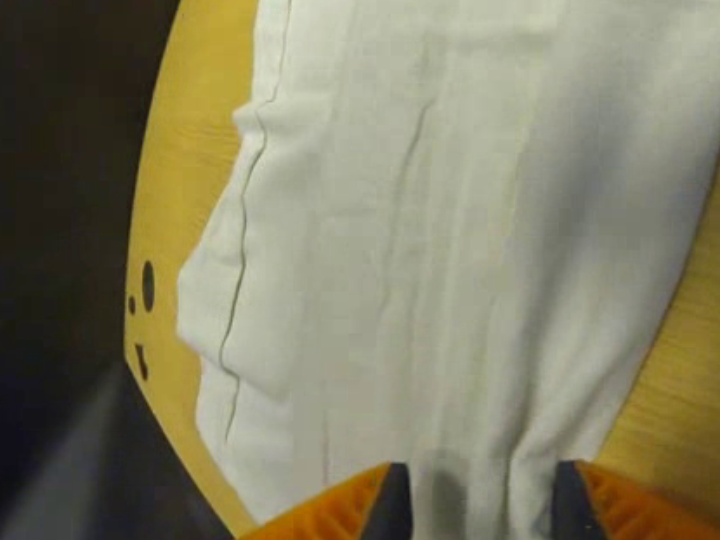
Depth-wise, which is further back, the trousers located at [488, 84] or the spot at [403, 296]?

The spot at [403, 296]

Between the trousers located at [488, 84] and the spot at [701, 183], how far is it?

7.8 cm

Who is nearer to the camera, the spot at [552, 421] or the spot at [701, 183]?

The spot at [701, 183]

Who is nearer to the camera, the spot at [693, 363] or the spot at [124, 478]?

The spot at [693, 363]

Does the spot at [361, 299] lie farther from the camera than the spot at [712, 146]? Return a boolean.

True

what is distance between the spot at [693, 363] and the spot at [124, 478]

70.8 cm

